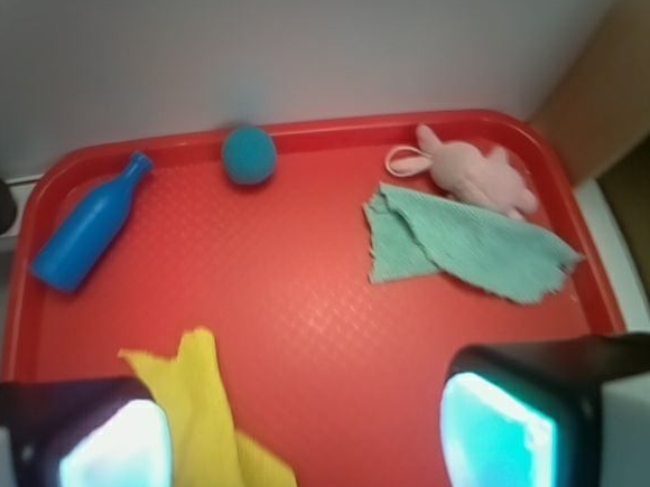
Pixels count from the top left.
the point at (408, 30) depth value: 248 mm
distance from camera to the point at (349, 324): 259 mm
camera-to-point at (599, 68) distance: 257 mm
